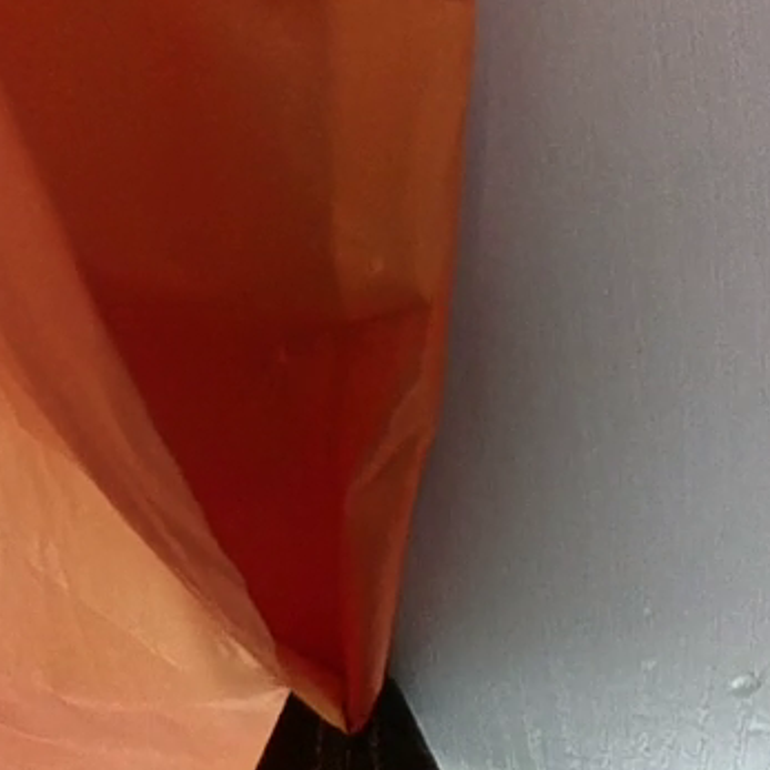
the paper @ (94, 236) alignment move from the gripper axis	3.3 cm left; 5.7 cm up.
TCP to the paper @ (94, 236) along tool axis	2.5 cm.
